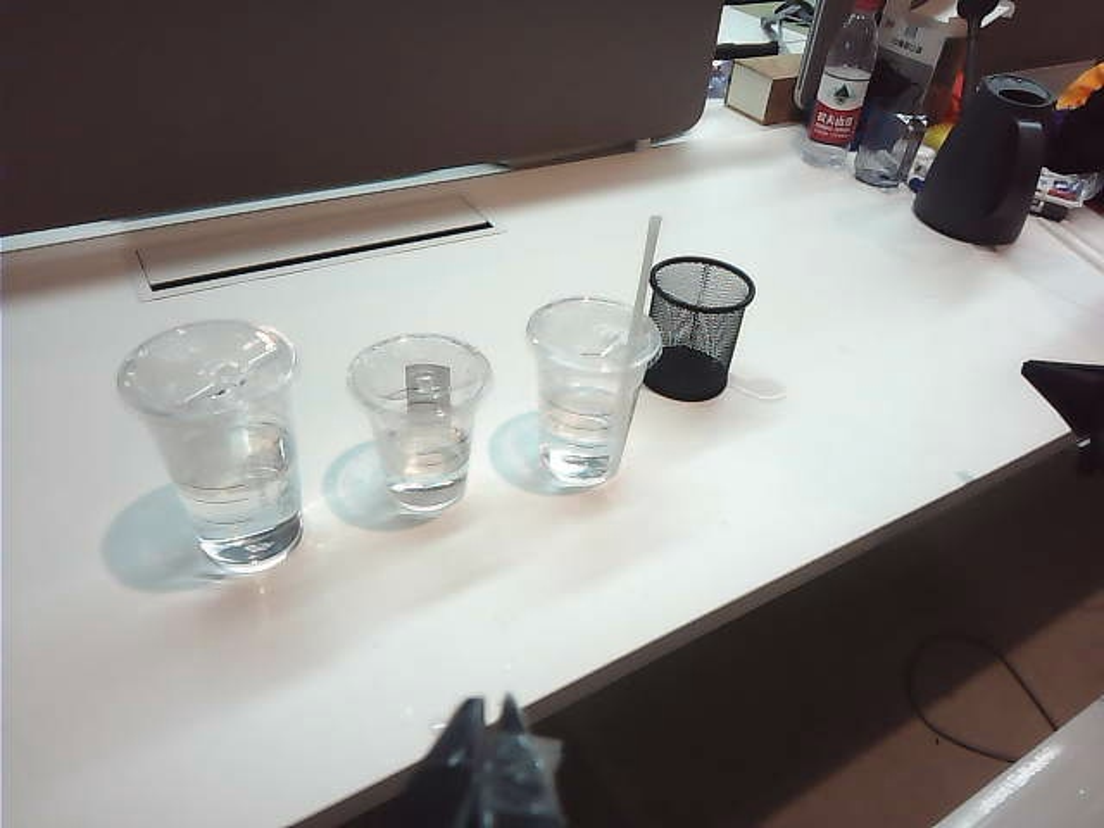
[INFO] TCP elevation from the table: 13.3 inches
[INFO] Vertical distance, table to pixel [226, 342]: 5.8 inches
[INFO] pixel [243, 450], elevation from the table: 4.1 inches
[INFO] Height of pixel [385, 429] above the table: 3.3 inches
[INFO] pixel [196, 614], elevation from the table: 0.0 inches
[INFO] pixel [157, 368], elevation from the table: 5.9 inches
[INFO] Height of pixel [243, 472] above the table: 3.5 inches
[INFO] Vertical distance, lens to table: 16.8 inches
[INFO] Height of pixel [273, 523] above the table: 1.5 inches
